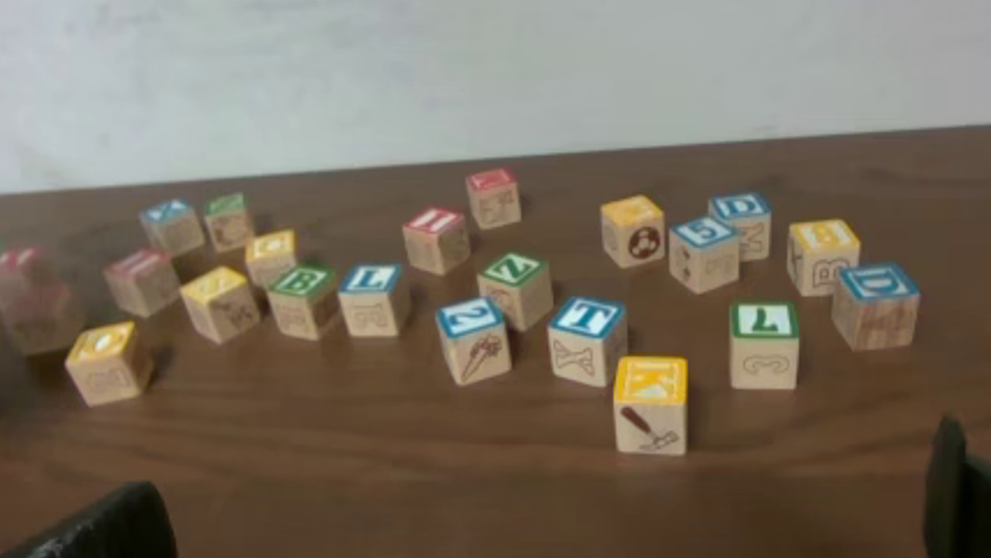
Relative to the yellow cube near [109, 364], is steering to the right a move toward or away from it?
away from
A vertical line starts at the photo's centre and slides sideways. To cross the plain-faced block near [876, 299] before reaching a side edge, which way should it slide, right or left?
right
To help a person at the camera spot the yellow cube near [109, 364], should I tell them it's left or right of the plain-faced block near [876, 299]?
left
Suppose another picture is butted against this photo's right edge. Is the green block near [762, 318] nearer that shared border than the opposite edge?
yes
